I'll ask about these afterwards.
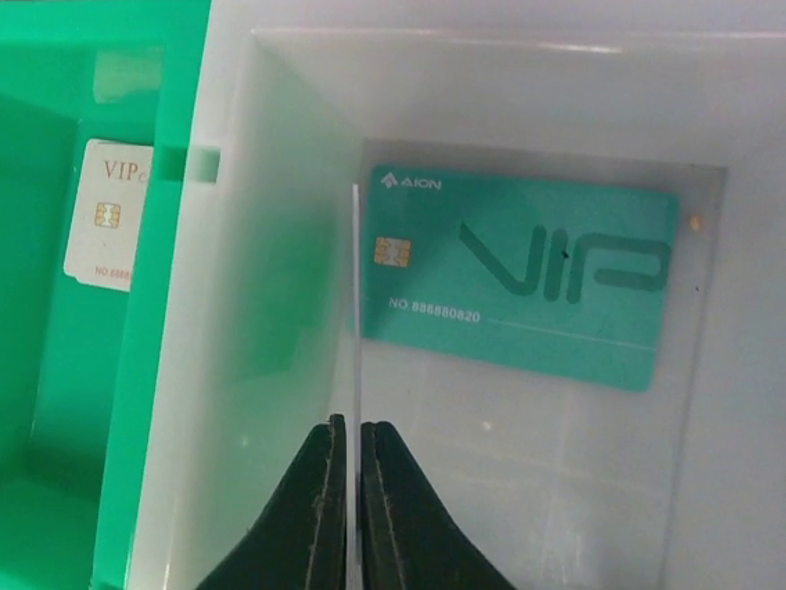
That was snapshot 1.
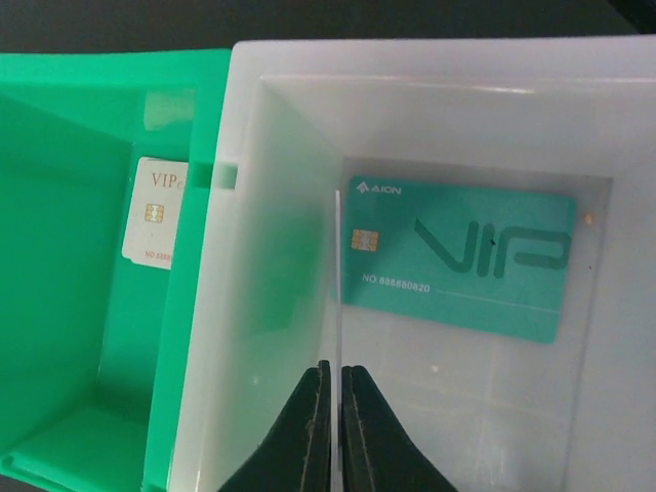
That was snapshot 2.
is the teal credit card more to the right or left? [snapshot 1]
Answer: Right
